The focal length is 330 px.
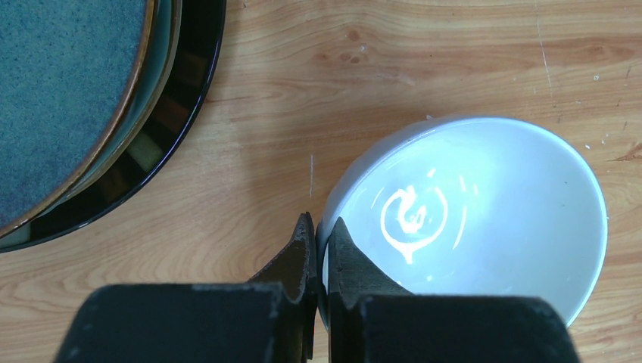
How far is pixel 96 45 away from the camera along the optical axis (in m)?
0.099

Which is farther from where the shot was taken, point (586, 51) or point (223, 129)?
point (586, 51)

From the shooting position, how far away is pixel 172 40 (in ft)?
0.385

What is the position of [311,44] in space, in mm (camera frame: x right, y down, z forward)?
(-7, -68, 157)

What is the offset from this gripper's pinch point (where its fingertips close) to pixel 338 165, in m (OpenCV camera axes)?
(0.008, -0.028, 0.026)

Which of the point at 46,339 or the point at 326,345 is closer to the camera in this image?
the point at 326,345

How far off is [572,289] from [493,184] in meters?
0.053

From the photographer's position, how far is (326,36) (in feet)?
0.516

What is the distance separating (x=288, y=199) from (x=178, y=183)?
0.056m

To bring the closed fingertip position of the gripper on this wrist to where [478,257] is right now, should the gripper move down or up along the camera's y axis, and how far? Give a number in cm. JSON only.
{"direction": "down", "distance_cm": 2.0}

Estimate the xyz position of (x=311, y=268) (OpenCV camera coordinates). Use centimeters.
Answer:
(-0.4, 2.3, 9.1)

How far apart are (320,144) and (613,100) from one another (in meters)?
0.178

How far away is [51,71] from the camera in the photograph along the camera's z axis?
10.3 centimetres

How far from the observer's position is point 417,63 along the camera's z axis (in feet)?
0.551

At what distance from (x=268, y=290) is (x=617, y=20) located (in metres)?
0.244

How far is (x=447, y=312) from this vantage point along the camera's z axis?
3.3 cm

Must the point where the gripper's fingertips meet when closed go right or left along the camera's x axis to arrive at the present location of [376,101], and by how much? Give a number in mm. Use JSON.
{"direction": "right", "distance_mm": 27}

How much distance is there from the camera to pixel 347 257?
3.78 inches

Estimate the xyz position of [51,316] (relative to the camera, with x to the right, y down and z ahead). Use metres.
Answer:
(-0.145, 0.069, 0.170)

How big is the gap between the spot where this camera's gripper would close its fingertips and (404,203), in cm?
4.3

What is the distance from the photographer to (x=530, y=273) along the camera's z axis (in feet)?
0.493

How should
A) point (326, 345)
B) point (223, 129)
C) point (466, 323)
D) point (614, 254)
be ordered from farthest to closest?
point (614, 254) → point (223, 129) → point (326, 345) → point (466, 323)

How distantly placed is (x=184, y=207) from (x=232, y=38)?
8.6 centimetres

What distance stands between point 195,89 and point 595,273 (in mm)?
177

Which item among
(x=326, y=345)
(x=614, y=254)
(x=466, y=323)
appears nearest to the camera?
(x=466, y=323)

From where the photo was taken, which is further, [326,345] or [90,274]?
[90,274]

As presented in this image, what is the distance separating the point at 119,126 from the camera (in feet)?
0.345
